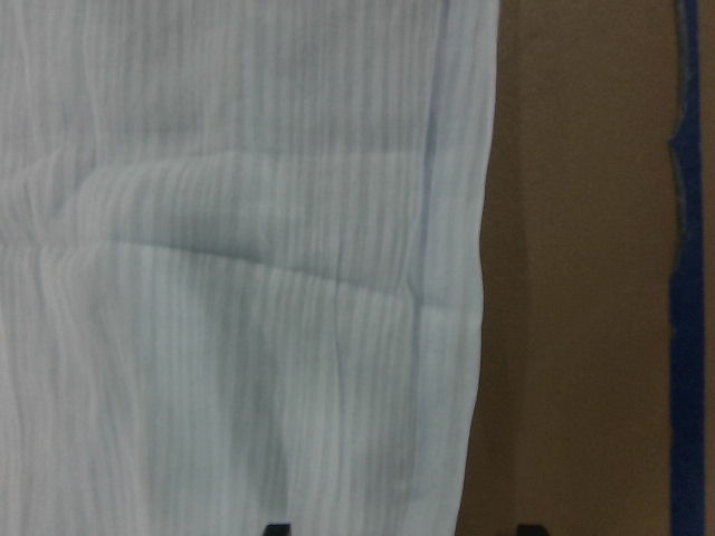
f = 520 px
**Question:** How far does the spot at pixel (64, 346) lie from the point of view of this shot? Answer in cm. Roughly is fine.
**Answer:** 16

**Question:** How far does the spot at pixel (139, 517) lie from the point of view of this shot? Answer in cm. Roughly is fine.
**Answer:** 16

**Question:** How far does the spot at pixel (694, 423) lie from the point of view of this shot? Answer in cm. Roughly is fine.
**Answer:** 15

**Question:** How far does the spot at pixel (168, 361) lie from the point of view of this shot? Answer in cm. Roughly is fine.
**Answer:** 16

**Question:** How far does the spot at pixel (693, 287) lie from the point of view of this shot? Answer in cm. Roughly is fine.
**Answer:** 15

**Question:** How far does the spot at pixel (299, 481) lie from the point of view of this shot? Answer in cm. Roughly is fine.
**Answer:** 16

